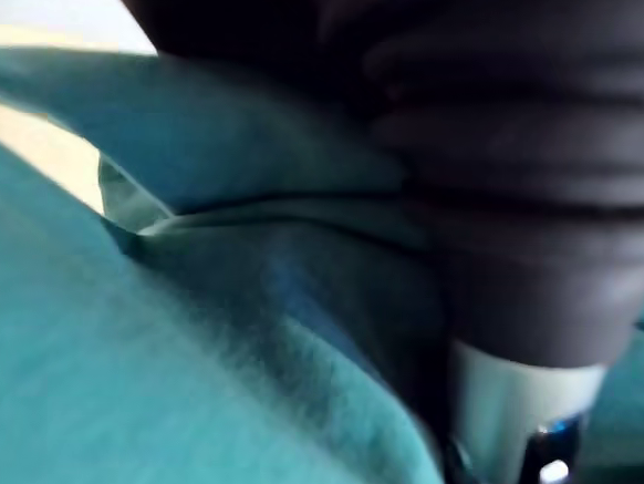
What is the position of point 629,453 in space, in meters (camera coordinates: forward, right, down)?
(0.078, 0.077, 0.053)

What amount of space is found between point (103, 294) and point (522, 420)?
0.09 metres

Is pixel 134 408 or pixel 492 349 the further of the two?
pixel 492 349

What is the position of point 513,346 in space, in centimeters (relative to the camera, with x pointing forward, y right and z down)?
(7.3, 4.3, 2.4)

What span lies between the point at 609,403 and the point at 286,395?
3.46 inches

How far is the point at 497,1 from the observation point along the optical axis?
0.233 ft

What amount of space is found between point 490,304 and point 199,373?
2.32 inches

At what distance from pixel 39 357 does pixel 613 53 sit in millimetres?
120

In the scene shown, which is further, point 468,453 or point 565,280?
point 468,453

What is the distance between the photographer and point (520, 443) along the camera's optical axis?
0.246ft

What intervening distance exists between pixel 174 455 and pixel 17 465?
17 mm

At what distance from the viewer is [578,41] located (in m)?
0.07

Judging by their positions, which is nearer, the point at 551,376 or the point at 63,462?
the point at 63,462

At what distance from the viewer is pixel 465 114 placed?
0.07m

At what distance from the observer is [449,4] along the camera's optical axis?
0.255 ft

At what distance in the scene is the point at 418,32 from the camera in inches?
2.46

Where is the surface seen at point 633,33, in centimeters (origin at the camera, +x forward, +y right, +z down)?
(6.6, 6.4, -4.3)

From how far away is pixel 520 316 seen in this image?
0.07 m

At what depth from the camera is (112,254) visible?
0.224 ft

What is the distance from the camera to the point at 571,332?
0.209 feet

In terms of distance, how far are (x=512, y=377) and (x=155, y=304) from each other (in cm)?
7.7
